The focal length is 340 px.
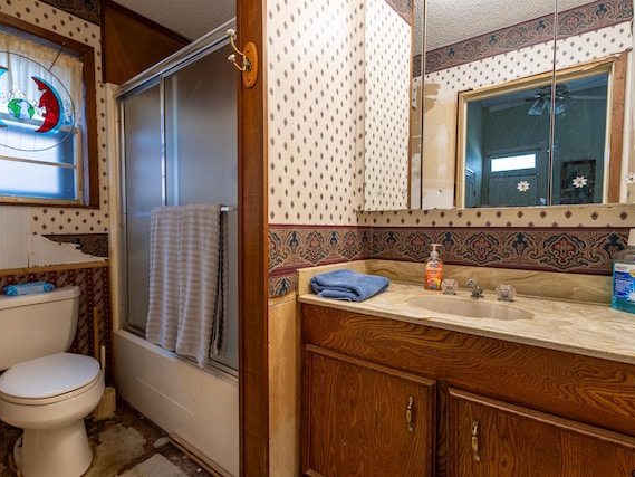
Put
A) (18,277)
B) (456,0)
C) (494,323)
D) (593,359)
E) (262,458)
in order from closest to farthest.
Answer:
1. (593,359)
2. (494,323)
3. (262,458)
4. (456,0)
5. (18,277)

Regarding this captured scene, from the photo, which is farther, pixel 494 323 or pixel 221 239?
pixel 221 239

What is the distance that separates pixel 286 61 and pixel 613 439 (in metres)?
1.29

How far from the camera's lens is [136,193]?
1875 millimetres

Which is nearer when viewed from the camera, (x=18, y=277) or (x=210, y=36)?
(x=210, y=36)

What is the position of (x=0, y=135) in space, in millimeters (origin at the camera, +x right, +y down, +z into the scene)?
(-1546, -501, 1629)

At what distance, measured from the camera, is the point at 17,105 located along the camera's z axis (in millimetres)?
1680

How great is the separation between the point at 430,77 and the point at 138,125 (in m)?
1.51

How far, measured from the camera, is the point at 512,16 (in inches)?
49.6

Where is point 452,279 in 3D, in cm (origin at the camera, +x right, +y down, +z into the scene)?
(52, 16, 132)

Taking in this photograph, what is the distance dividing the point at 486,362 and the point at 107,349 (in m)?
2.04

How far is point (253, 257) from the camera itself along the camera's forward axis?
1096 millimetres

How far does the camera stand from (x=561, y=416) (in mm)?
758

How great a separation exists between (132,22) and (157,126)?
0.88 m

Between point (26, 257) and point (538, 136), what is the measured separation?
7.65 ft

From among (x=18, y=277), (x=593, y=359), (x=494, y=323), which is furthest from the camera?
(x=18, y=277)

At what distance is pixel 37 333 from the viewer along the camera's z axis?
1.60 meters

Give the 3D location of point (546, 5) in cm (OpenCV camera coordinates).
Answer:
(79, -81, 119)

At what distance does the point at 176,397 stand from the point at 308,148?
1.27 meters

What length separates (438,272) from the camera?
133 centimetres

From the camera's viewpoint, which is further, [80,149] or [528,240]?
[80,149]

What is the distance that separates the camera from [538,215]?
47.1 inches

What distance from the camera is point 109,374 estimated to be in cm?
200
